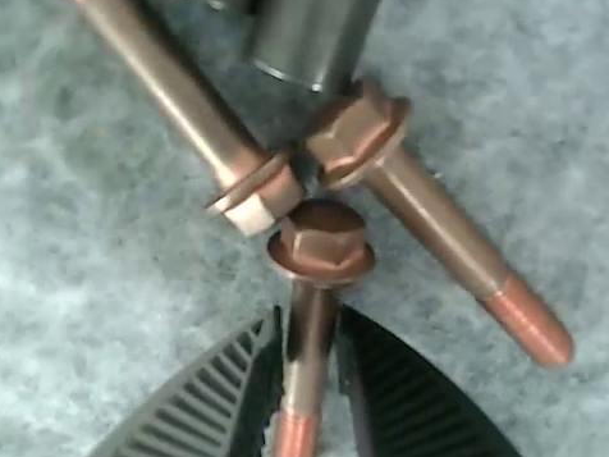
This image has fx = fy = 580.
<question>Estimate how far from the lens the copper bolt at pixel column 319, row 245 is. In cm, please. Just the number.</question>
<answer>10</answer>
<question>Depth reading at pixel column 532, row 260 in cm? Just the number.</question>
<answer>12</answer>
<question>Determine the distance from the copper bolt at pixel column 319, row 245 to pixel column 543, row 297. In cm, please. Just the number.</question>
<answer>5</answer>
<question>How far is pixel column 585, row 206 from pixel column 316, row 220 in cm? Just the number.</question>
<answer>5</answer>
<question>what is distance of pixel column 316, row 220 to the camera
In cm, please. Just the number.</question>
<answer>10</answer>
